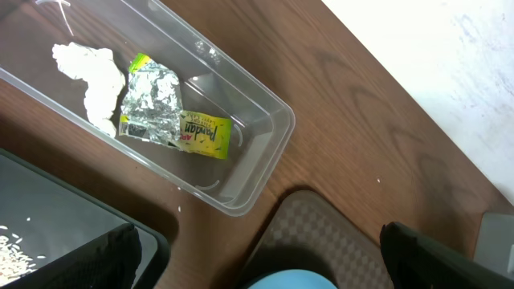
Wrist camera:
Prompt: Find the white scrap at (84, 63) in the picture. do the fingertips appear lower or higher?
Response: The fingertips are lower in the picture.

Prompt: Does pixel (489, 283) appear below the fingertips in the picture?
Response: Yes.

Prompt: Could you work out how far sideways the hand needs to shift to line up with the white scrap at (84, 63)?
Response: About 183 mm left.

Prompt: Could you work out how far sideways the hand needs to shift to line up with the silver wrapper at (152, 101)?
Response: About 121 mm left.

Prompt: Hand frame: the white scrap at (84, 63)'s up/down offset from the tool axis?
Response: It's 30 mm up.

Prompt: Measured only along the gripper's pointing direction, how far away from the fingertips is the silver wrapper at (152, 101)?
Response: 217 mm forward.

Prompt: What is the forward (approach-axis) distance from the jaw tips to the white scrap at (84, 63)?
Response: About 211 mm, forward only.

